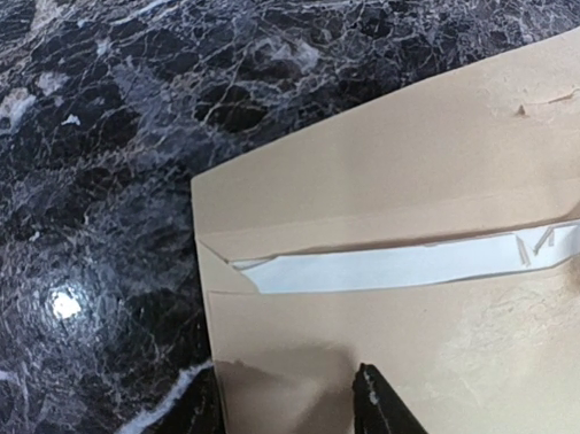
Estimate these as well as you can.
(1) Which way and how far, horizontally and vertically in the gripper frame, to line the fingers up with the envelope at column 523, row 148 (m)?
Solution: Right by 0.078 meters, up by 0.049 meters
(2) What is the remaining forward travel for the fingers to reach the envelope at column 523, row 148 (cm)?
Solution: 4.6 centimeters
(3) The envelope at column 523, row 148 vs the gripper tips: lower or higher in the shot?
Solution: Higher
